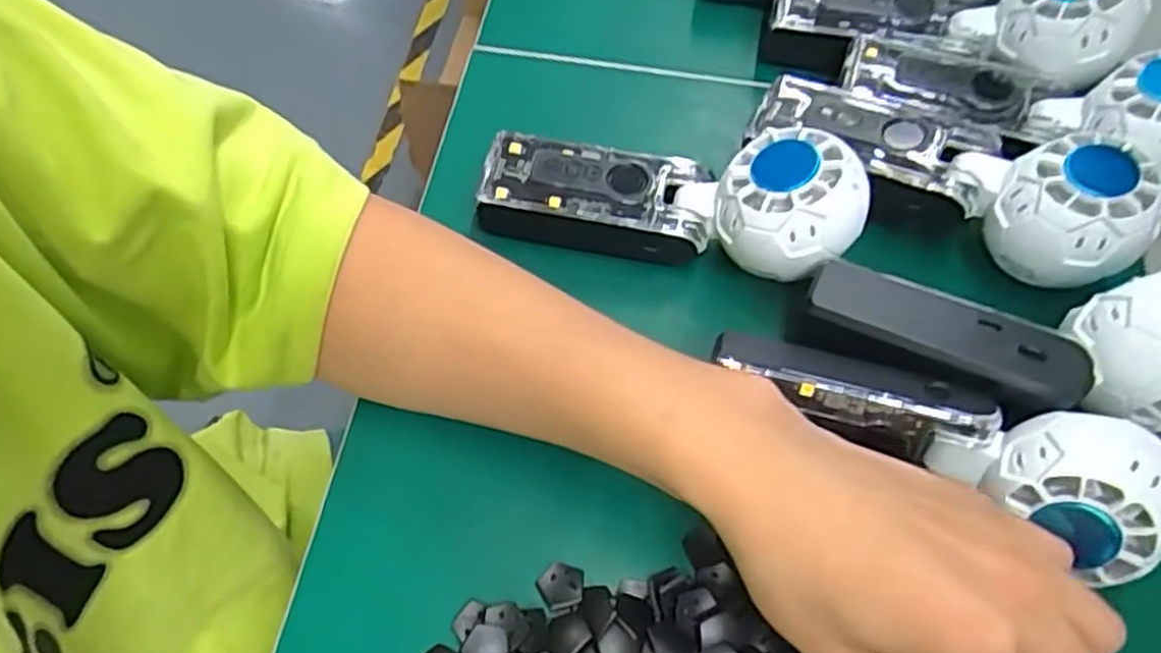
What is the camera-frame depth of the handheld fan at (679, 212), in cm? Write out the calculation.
Edges: (477, 204), (871, 204)
Actual span across the view ≈ 17.7 cm
Span in pixels = 871 - 477 = 394 px
Focal length ≈ 770 px
Distance from the camera = focal length * actual span / span in pixels = 770 * 17.7 / 394 = 34.6 cm
